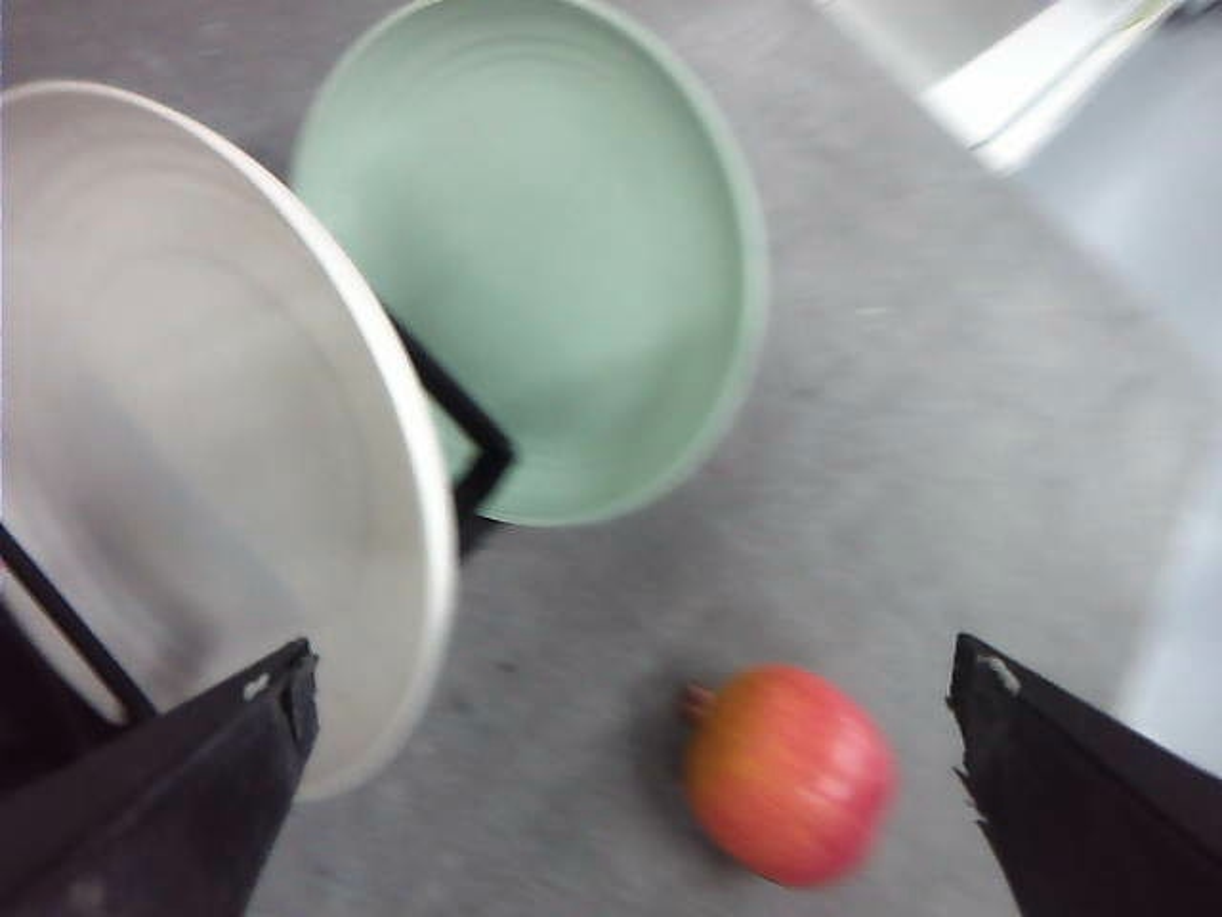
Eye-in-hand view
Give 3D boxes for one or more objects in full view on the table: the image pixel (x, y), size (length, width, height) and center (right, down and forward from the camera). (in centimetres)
red pomegranate: [785, 772], [7.6, 6.8, 7.0], [6.4, 13.2, 35.4] cm

